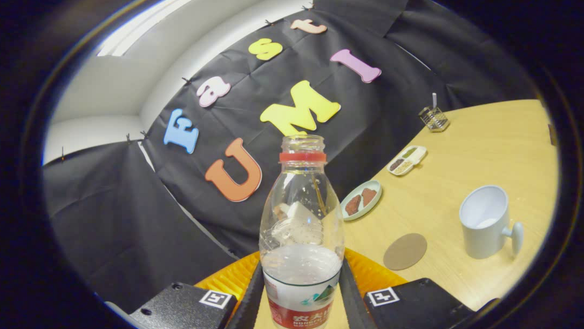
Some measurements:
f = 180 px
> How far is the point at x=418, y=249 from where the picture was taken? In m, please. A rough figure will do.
Roughly 0.22 m.
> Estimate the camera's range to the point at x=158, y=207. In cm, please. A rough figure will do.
75 cm or so.
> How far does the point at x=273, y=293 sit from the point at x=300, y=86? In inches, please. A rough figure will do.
It's about 38 in.
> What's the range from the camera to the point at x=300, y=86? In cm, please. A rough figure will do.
I'd say 86 cm.
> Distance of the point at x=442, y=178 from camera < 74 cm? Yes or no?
yes
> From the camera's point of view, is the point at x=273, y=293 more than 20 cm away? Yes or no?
no
